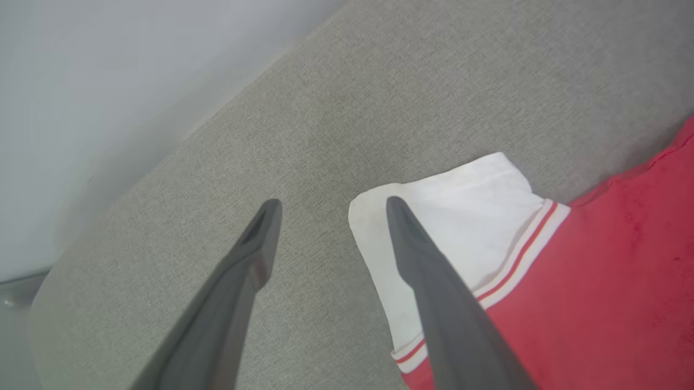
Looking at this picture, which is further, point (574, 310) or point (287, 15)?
point (287, 15)

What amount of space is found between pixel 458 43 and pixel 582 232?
18.0 centimetres

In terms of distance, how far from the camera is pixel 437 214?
0.667 ft

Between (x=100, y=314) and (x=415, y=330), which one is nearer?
(x=415, y=330)

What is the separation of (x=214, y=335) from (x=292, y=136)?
0.20 m

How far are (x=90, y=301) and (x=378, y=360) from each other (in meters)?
0.29

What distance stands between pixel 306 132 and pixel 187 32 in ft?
0.68

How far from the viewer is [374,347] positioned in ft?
0.67

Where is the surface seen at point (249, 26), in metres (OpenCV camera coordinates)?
(-0.127, -0.212, 0.341)

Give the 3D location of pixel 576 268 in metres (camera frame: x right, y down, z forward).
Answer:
(0.171, 0.061, 0.191)

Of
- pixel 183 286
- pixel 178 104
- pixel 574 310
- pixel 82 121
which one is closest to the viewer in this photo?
pixel 574 310

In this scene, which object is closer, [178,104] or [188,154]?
[188,154]

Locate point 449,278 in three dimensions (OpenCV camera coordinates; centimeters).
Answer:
(2.7, 2.4, 6.9)

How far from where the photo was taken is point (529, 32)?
21.5 cm

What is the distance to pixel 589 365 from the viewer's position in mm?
184

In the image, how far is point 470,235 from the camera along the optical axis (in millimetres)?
198

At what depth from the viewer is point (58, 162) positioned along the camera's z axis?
1.106 feet

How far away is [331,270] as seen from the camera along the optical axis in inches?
8.50

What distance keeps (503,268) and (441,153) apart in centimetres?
9.9

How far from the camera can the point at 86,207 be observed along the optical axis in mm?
439

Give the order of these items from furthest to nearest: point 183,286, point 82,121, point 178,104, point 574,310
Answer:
point 178,104 > point 82,121 > point 183,286 > point 574,310

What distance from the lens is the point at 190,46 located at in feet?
1.04

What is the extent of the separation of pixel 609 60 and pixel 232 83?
439 mm
